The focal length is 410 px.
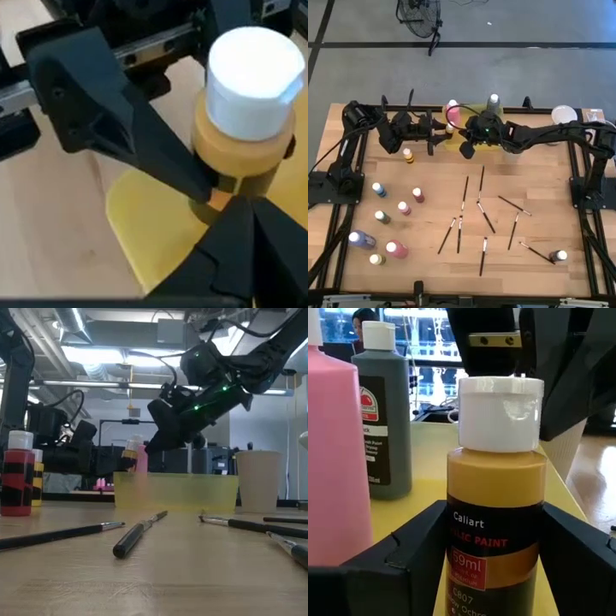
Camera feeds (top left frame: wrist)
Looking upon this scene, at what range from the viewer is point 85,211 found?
0.246 meters

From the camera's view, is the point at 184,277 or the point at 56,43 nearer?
the point at 184,277

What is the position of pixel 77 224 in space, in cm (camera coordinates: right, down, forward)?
(-4.2, 3.9, 24.1)

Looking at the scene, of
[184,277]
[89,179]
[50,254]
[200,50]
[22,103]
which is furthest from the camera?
[89,179]

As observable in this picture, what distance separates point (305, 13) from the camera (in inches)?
12.48

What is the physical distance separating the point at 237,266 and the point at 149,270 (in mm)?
97

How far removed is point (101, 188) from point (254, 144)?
0.476 feet

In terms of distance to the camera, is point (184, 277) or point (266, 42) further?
point (266, 42)

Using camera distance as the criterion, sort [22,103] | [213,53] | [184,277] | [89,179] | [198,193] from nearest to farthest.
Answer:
[184,277] < [213,53] < [198,193] < [22,103] < [89,179]

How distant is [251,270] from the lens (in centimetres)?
6.8

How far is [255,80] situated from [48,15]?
1.009ft

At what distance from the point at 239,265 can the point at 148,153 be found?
77 millimetres

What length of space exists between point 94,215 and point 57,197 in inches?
1.06

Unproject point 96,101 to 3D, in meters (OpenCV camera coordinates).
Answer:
(-0.019, -0.018, 0.146)

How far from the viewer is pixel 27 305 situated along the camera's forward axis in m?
0.037

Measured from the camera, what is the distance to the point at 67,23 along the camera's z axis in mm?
171

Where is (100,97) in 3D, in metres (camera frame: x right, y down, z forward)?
(-0.018, -0.020, 0.146)

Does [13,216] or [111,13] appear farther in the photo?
[13,216]

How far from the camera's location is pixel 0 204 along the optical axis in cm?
25.7

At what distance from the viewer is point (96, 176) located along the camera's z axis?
0.260 m

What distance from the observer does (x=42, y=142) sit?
0.283 m

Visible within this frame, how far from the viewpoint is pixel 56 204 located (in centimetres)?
25.2

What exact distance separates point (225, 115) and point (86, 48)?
0.061m
